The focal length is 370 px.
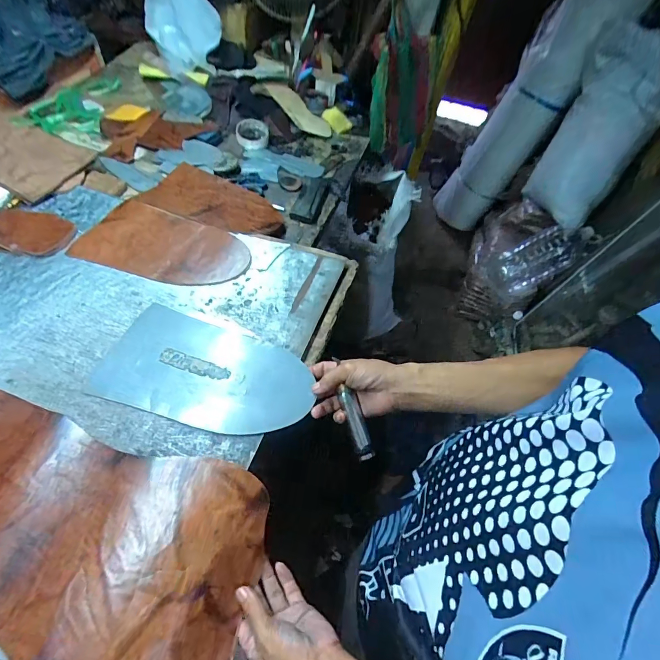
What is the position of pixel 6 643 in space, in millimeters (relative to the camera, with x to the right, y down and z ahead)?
(-305, 296, 353)

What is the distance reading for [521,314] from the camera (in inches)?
64.28

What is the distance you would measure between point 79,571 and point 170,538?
0.294 feet

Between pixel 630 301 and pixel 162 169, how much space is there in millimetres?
1741

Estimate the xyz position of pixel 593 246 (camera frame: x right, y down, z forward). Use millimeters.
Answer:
(1114, -355, 1583)

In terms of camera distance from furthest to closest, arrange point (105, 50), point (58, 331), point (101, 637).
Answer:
point (105, 50), point (58, 331), point (101, 637)

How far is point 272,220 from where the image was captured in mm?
758

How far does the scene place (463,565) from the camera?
284 millimetres

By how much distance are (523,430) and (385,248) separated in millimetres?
904

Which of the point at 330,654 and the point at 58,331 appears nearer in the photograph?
the point at 330,654

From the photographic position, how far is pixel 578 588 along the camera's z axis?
0.634 feet

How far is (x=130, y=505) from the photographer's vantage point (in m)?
0.42

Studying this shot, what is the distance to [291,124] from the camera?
101.4 centimetres

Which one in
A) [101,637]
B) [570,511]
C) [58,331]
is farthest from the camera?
[58,331]

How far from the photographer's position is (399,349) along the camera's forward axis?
1.68 meters

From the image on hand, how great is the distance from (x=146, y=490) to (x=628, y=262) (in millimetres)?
1685

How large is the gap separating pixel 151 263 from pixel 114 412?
27.2 cm

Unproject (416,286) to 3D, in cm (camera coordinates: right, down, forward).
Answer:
(45.1, -22.6, 194.4)

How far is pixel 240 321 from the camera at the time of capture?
1.940 feet

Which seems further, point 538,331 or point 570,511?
point 538,331

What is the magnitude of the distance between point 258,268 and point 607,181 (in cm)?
158.6

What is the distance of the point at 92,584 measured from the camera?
37.8cm

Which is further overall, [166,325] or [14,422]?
[166,325]
